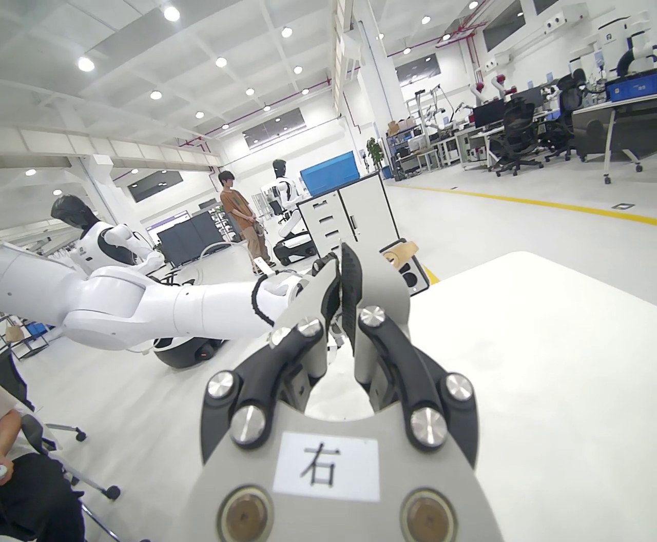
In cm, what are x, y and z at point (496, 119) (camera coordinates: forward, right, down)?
(385.8, 264.1, -222.8)

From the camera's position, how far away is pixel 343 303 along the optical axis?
0.12 meters

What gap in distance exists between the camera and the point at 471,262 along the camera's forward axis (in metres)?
1.89

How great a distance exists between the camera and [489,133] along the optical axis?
3.86 metres

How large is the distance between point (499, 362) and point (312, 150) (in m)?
6.50

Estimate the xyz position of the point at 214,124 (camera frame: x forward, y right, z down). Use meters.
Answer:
(5.862, -2.878, -3.257)

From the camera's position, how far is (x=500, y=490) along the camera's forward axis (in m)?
0.20

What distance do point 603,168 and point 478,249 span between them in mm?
1886

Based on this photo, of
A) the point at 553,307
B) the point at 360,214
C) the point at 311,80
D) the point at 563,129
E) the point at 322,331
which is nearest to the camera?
the point at 322,331

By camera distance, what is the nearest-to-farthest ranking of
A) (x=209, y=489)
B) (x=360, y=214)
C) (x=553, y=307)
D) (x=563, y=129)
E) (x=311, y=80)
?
(x=209, y=489) → (x=553, y=307) → (x=360, y=214) → (x=563, y=129) → (x=311, y=80)

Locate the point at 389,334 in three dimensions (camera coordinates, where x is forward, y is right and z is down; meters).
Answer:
(0.081, 0.019, 0.025)

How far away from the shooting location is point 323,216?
206.9 centimetres

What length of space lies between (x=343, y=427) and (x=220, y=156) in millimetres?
7261

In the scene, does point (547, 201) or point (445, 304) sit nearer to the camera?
point (445, 304)

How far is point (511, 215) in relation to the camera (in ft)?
7.59

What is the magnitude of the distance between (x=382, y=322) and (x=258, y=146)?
6888 mm

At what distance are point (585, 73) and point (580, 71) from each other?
148mm

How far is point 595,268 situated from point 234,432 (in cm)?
191.5

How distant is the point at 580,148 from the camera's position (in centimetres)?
274.9

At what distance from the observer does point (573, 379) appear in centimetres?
25.5

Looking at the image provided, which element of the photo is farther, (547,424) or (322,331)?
(547,424)

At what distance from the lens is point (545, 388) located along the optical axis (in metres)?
0.26

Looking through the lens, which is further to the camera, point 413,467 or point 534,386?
point 534,386
